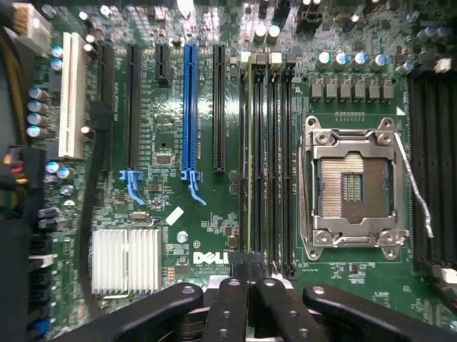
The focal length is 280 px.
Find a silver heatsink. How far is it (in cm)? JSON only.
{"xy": [127, 260], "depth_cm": 19.2}
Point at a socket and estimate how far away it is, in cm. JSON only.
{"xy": [353, 189], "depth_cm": 20.2}
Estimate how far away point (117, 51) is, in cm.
20.6
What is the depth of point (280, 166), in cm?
20.2
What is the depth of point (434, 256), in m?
0.196
